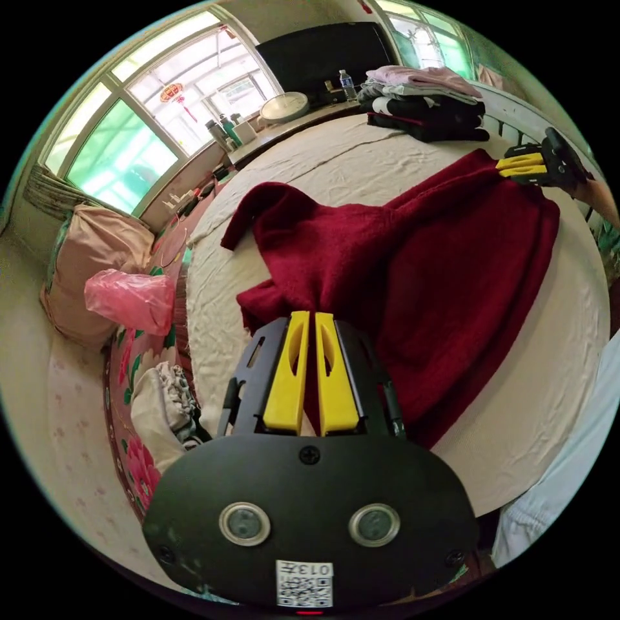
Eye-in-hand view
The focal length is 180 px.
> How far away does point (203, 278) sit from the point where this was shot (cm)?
42.0 cm.
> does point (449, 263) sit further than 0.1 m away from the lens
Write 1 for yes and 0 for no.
1
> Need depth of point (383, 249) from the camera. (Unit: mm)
206 mm.
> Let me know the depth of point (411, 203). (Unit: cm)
20.4 cm.
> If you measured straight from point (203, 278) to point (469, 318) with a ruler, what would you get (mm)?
542 mm.
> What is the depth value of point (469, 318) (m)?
0.162 m.
